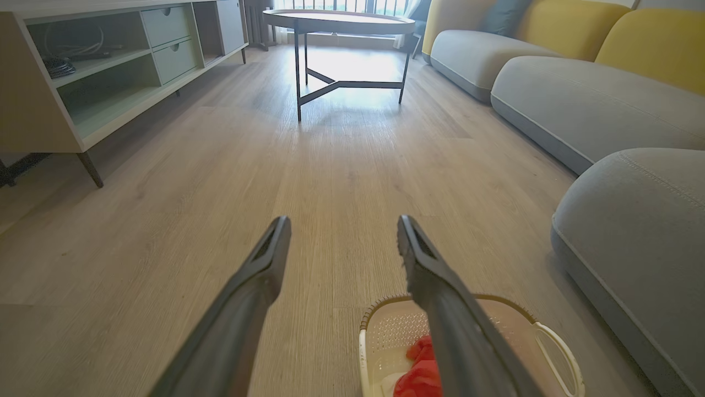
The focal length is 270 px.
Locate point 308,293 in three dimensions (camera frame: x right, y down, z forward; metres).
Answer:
(-0.098, 0.241, 0.629)

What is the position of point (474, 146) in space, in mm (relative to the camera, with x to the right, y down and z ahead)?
(593, -210, 1280)

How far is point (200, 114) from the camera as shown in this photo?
4.712 ft

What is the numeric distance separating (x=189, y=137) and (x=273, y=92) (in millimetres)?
719

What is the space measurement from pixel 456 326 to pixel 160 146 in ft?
4.56

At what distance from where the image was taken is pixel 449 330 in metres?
0.07

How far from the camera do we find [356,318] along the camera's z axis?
58.0 centimetres

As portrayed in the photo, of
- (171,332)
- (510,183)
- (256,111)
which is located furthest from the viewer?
(256,111)

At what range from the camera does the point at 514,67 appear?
144.2 centimetres

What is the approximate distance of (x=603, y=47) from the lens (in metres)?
1.50

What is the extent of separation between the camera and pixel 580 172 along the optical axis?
108.0 centimetres

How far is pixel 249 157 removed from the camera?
1.11 metres

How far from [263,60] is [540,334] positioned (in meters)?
2.74

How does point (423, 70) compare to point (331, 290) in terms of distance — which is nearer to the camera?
point (331, 290)

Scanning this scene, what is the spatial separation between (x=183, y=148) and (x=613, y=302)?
1451mm

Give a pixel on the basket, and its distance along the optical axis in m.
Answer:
[556,341], 0.377 m

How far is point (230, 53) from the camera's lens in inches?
73.74

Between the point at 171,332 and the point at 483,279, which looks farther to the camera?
the point at 483,279
